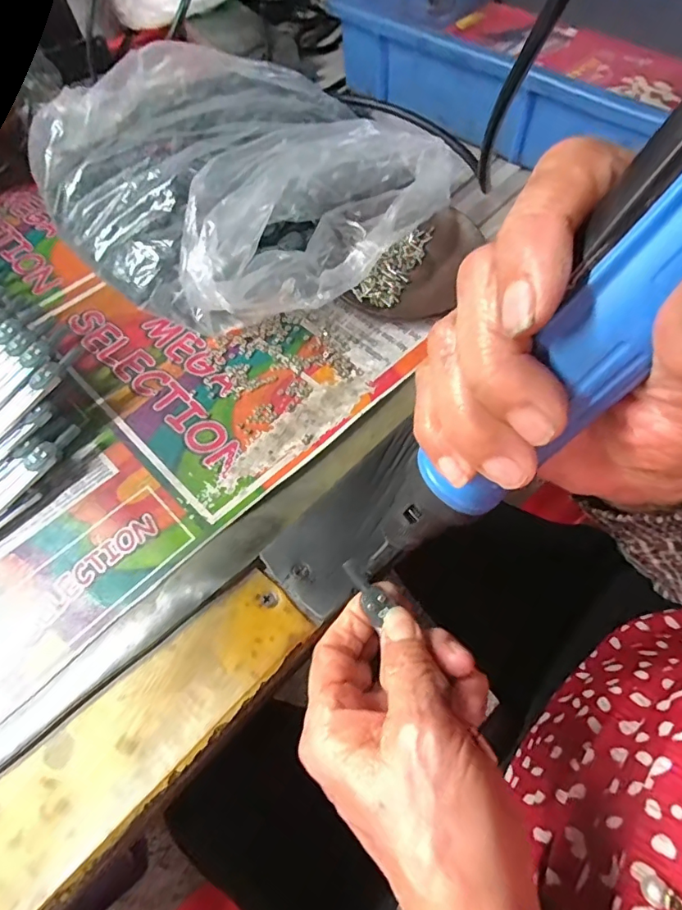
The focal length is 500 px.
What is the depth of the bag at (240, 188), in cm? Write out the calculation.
Edge pixels: (29, 169), (456, 169)
Actual size ≈ 31.7 cm
Size in the image = 456 - 29 = 427 px
Depth = focal length * actual size / size in the image = 500 * 31.7 / 427 = 37.1 cm
